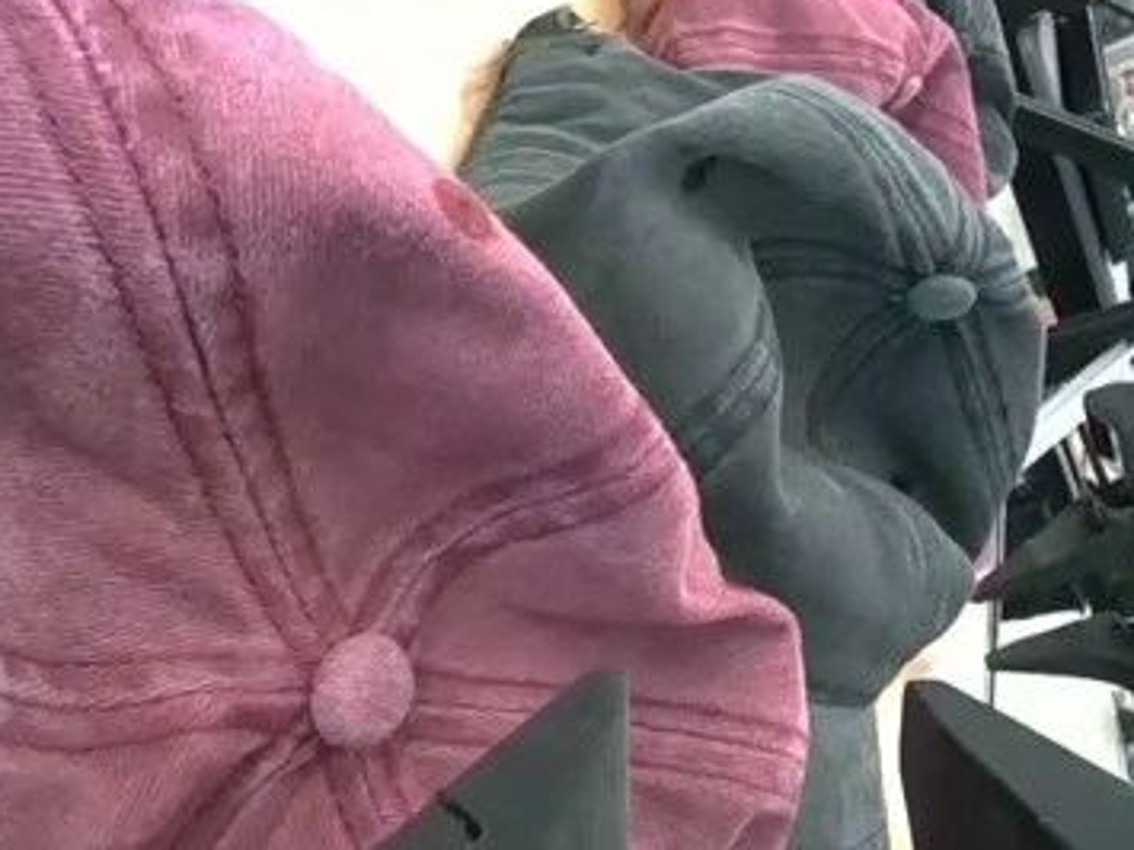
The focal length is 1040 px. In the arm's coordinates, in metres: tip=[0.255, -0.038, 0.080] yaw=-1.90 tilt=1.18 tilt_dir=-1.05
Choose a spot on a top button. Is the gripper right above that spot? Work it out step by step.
Top button: pixel (362, 691)
Going straight down, the gripper lands at: (359, 781)
Gap right in the picture ~ -0.005 m
Gap up in the picture ~ 0.010 m
Picture right, in the arm's axes = (cos(yaw), sin(yaw)) = (cos(-1.90), sin(-1.90)) = (-0.323, -0.946)
Picture up, in the arm's axes = (-sin(yaw), cos(yaw)) = (0.946, -0.323)
Move = gap right * picture right + gap up * picture up = -0.005 * (-0.323, -0.946) + 0.010 * (0.946, -0.323) = (0.011, 0.001) m
Target = tip + move = (0.255, -0.038) + (0.011, 0.001) = (0.266, -0.037) m
Distance to move = sqrt(0.011**2 + 0.001**2) = 0.011 m
Lined up (within 0.02 m)? 0.011 < 0.02, so yes
